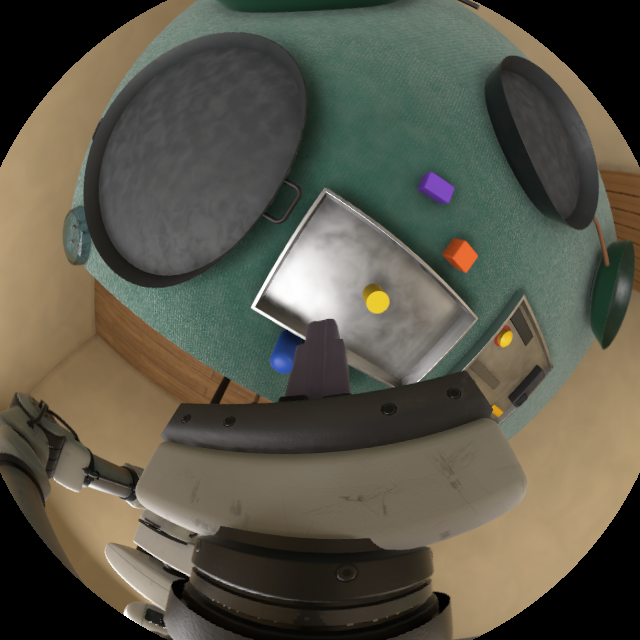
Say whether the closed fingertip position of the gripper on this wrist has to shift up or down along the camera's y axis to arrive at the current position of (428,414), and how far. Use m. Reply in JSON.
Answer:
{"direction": "down", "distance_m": 0.017}

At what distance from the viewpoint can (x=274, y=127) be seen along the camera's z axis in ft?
0.940

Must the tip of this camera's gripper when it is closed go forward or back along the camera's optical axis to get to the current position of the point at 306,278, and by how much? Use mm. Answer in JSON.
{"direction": "forward", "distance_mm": 268}

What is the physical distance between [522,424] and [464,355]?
889 mm

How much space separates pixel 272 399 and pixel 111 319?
6.708ft

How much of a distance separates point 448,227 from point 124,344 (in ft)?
8.222

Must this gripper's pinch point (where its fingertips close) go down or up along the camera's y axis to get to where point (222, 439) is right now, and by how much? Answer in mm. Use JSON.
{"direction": "down", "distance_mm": 28}

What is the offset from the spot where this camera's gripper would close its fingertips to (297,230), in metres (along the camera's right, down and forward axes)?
(-0.040, -0.158, 0.182)

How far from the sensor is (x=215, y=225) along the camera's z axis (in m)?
0.375

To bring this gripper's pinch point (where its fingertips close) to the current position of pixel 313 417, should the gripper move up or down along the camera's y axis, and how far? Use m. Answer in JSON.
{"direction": "down", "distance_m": 0.020}

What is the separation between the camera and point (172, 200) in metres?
0.345

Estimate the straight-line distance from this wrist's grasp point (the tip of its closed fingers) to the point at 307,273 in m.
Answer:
0.283

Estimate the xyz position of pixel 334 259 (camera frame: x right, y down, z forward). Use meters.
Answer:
(0.028, -0.117, 0.402)

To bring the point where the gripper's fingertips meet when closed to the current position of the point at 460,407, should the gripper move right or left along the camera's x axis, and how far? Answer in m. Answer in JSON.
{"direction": "right", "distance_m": 0.036}

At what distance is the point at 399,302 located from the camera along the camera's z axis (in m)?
0.434

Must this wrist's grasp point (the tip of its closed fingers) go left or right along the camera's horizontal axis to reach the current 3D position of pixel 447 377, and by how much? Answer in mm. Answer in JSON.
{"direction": "right", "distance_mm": 38}

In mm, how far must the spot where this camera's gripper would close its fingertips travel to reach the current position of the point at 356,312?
306

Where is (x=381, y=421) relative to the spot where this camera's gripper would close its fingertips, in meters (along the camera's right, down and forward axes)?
(0.014, 0.019, -0.101)

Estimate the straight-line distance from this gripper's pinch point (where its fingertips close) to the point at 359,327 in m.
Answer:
0.322

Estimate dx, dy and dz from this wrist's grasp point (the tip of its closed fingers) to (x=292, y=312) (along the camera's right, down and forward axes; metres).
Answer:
(-0.062, -0.025, 0.301)
